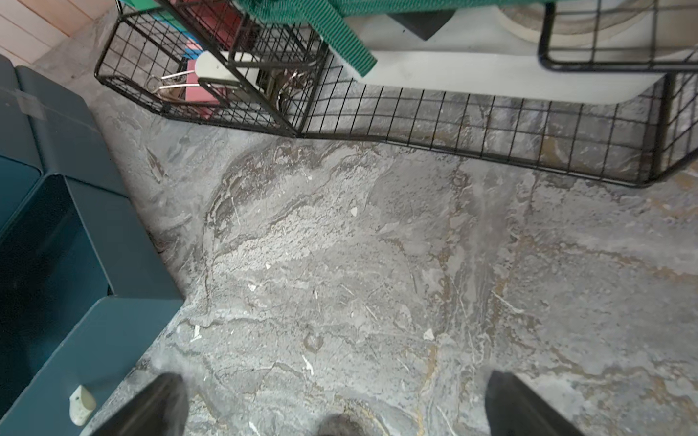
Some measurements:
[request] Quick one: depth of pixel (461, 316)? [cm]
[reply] 19.1 cm
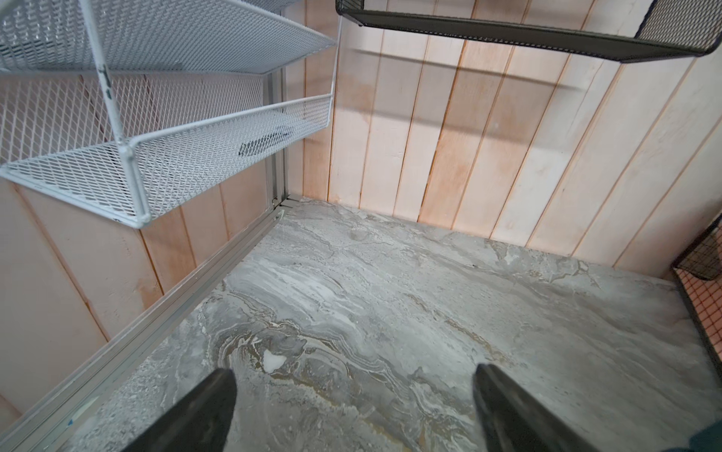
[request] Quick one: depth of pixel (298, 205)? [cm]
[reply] 45.7 cm
